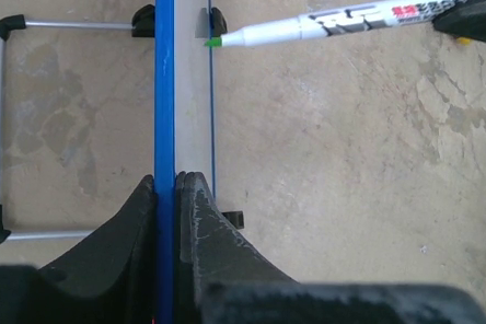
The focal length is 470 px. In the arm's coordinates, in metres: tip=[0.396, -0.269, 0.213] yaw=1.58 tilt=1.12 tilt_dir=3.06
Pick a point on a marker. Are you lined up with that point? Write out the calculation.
Marker: pixel (407, 10)
Where the gripper would land if it went straight down: (175, 181)
Gap right in the image ≈ 0.086 m
Gap up in the image ≈ 0.065 m
Image right, in the arm's axes = (cos(yaw), sin(yaw)) = (cos(1.58), sin(1.58)) = (-0.009, 1.000)
Image up, in the arm's axes = (-sin(yaw), cos(yaw)) = (-1.000, -0.009)
Move = gap right × image right + gap up × image up = 0.086 × (-0.009, 1.000) + 0.065 × (-1.000, -0.009) = (-0.066, 0.085) m
Goal = tip + move = (0.396, -0.269) + (-0.066, 0.085) = (0.330, -0.184) m
Distance to move = √((-0.066)² + 0.085²) = 0.108 m
Lined up (within 0.02 m)? 0.108 ≥ 0.02, so no
